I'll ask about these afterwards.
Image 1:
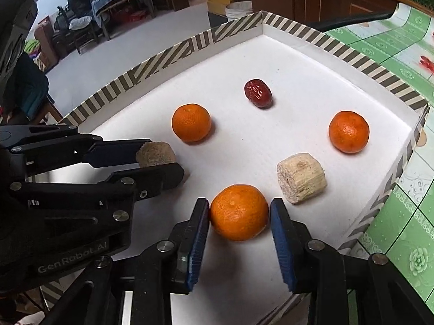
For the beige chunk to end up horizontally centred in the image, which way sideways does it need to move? Left.
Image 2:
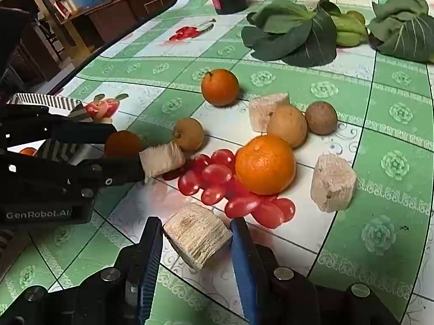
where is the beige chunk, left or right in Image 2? Right.
